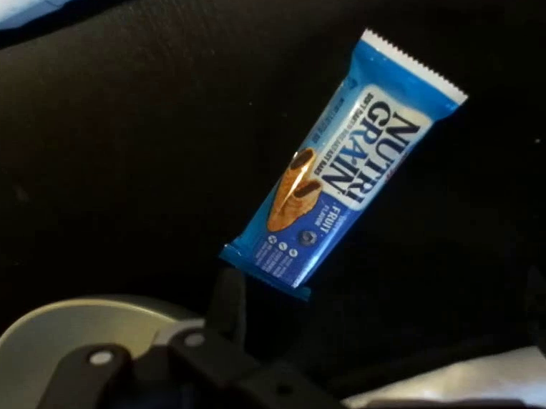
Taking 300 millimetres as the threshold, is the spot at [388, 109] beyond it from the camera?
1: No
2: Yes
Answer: 1: No
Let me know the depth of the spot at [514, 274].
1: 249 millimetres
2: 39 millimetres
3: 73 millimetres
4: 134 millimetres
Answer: 1: 249 millimetres
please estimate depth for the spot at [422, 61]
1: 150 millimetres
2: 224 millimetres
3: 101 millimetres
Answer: 2: 224 millimetres
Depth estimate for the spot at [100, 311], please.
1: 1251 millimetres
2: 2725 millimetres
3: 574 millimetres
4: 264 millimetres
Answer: 4: 264 millimetres
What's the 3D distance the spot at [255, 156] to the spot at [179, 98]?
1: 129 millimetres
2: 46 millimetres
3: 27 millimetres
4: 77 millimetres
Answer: 2: 46 millimetres
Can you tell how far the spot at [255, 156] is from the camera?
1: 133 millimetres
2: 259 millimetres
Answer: 2: 259 millimetres
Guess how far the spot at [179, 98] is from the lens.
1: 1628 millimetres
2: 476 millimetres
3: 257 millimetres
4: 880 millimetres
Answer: 3: 257 millimetres
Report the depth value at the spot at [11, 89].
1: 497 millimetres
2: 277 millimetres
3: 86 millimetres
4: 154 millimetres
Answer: 2: 277 millimetres
